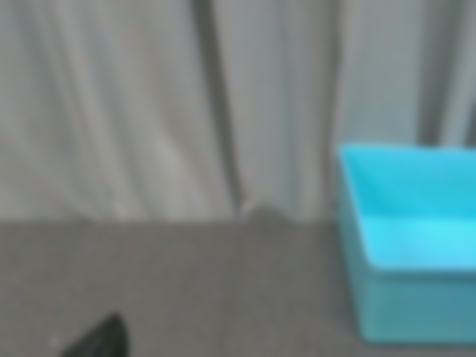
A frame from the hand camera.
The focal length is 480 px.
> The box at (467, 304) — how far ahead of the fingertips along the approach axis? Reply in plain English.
It's 24 centimetres.
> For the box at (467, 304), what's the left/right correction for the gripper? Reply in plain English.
15 centimetres to the right, more or less.
